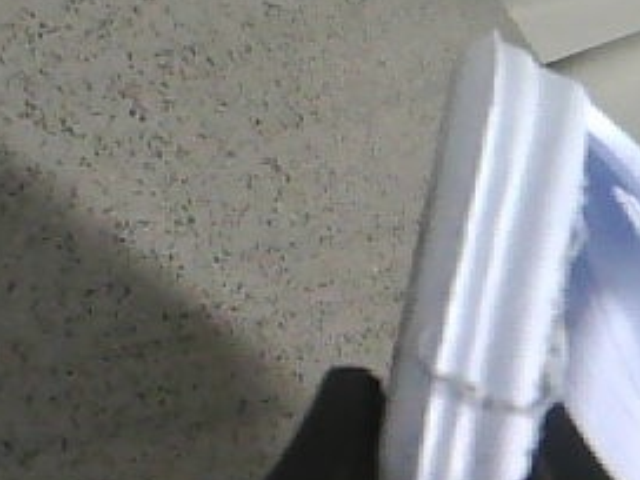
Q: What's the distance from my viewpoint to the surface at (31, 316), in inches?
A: Approximately 11.2 in.
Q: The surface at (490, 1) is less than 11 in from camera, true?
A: No
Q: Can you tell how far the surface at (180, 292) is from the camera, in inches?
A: It's 13.4 in away.
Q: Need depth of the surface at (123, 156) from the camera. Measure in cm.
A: Looks like 32.8 cm.
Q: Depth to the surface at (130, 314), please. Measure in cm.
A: Roughly 31.9 cm from the viewpoint.
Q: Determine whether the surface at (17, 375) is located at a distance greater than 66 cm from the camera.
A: No
